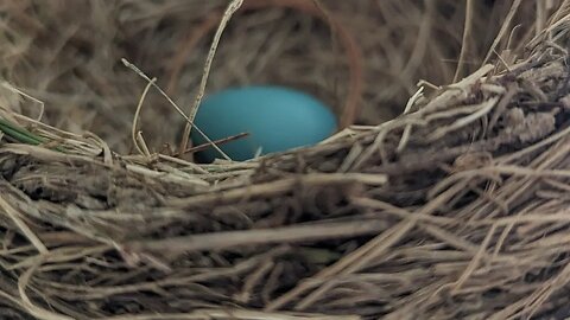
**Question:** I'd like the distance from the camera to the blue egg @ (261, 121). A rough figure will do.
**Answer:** approximately 315 millimeters

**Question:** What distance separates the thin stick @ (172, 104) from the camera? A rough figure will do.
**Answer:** approximately 268 millimeters

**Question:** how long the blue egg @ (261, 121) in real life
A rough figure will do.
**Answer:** approximately 30 millimeters

